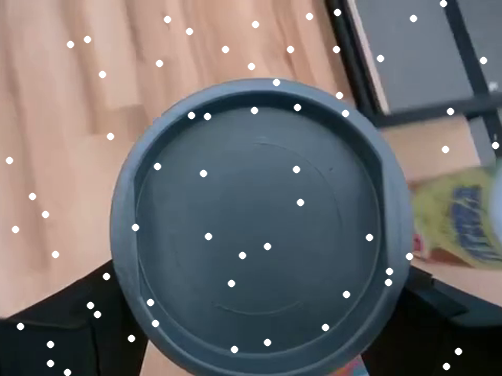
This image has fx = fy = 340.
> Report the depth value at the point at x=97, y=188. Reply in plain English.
Estimated at 0.365 meters.
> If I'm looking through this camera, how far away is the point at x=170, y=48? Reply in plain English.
It's roughly 0.405 meters from the lens.
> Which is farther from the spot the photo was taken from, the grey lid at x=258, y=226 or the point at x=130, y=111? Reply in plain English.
The more distant is the point at x=130, y=111.
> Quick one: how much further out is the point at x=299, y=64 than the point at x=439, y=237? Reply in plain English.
0.217 meters.
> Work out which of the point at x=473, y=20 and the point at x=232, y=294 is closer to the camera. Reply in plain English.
The point at x=232, y=294, by the look of it.
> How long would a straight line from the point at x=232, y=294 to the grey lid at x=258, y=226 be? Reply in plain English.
Close to 0.020 meters.
